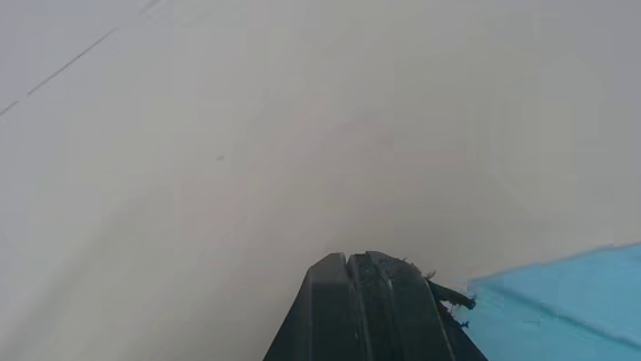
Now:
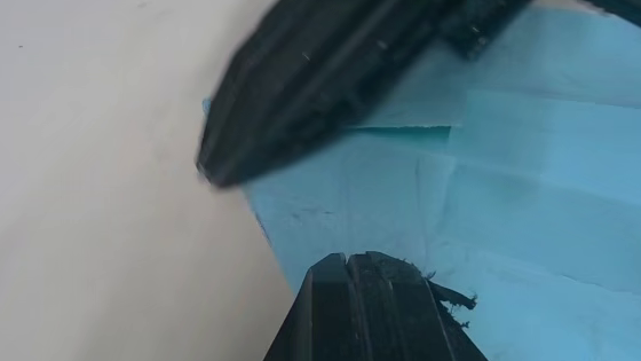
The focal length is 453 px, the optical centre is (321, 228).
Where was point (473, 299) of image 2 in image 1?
moved
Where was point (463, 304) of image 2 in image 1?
moved
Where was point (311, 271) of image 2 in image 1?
on the gripper
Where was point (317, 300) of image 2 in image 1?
on the gripper
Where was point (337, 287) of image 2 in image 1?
on the gripper
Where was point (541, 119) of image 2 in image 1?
out of view
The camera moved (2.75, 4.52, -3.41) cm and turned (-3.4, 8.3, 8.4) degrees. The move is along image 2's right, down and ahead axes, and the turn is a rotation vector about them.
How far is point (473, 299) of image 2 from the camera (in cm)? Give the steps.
In image 1: it moved, so can't triangulate
Depth ≈ 9.4 cm
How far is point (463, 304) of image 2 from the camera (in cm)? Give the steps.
In image 1: it moved, so can't triangulate
Depth ≈ 9.3 cm
